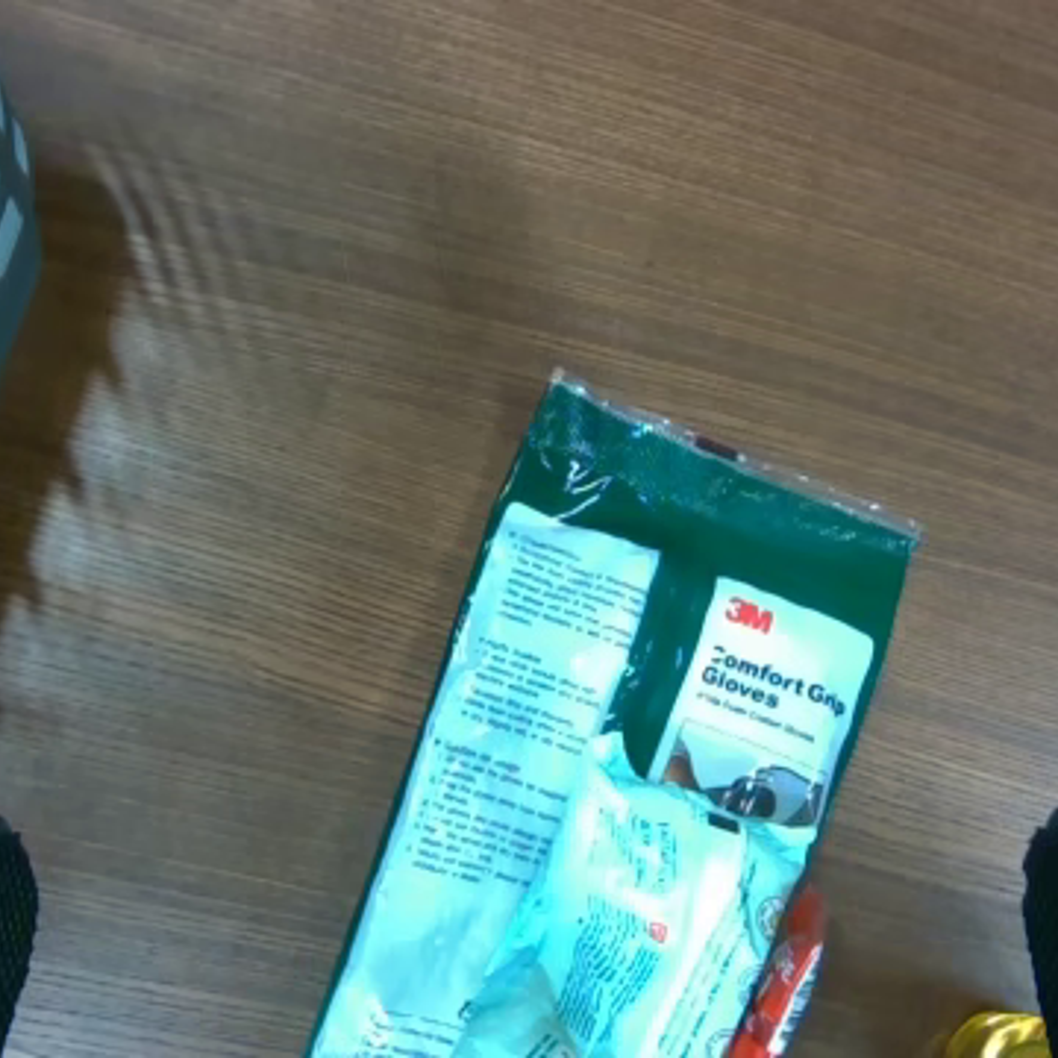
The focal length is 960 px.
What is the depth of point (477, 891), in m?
0.28
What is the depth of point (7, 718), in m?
0.29
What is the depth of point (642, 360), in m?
0.33
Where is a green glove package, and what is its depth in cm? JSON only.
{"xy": [683, 592], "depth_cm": 30.3}
